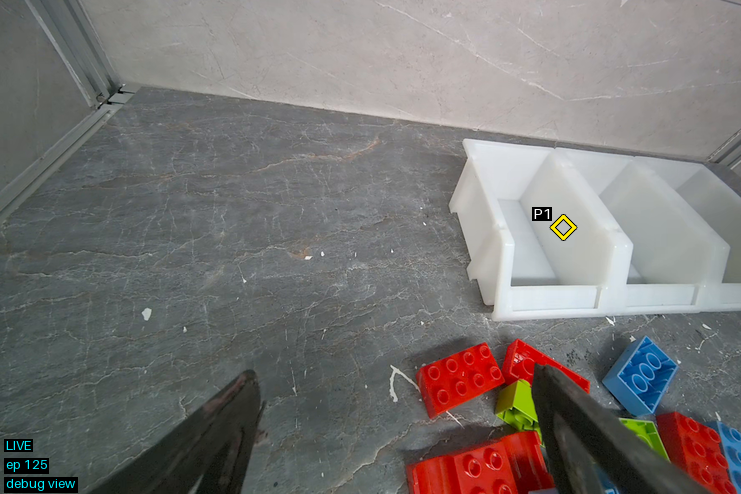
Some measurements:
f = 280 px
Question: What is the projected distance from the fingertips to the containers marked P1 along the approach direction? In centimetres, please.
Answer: 21.7cm

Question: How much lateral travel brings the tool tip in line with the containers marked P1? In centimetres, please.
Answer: 18.5cm to the right

